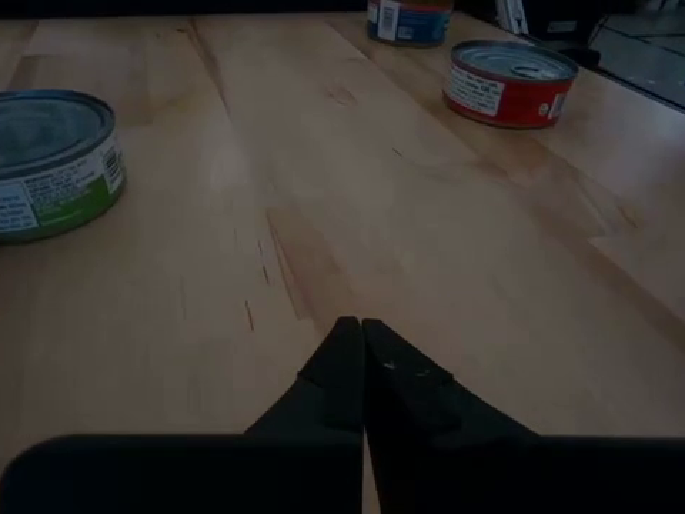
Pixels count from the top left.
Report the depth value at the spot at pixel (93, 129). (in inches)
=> 7.8 inches
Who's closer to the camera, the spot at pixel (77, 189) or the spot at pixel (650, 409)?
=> the spot at pixel (650, 409)
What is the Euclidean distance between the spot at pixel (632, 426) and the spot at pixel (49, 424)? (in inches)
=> 6.8 inches
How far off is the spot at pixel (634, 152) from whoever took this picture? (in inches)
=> 11.7 inches
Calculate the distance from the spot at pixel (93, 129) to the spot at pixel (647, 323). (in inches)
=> 9.5 inches
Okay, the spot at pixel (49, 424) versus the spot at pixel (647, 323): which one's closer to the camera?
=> the spot at pixel (49, 424)
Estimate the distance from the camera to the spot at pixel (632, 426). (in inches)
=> 5.7 inches
